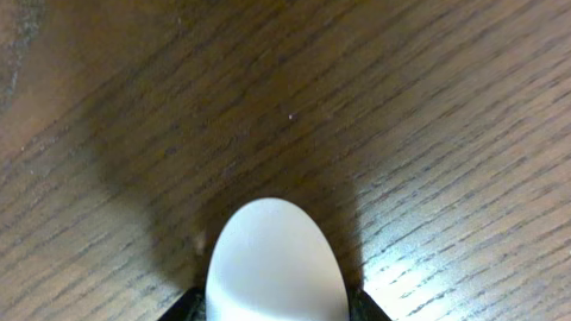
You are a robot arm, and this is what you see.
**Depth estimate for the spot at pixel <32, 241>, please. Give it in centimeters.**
8.8

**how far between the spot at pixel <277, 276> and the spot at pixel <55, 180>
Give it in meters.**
0.053

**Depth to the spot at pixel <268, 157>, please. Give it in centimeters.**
8.1

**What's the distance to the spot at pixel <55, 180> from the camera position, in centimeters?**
8.2

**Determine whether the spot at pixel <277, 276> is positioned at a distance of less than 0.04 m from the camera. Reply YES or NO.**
NO

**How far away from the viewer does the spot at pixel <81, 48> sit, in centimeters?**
7.3

